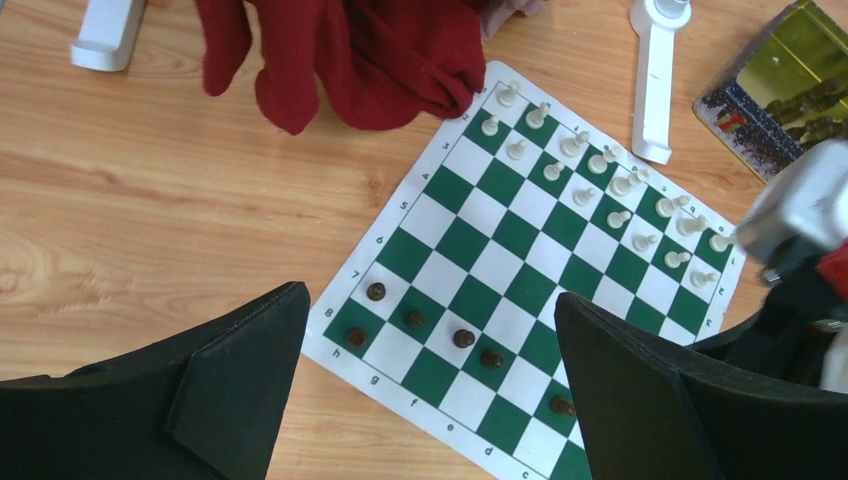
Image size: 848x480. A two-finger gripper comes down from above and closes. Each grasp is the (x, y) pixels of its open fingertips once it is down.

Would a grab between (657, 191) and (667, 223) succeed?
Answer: Yes

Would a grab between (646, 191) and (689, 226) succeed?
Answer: No

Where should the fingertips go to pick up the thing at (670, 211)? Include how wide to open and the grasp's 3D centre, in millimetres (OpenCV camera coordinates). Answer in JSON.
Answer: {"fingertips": [[660, 224], [673, 186]], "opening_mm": 46, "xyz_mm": [236, -39, 430]}

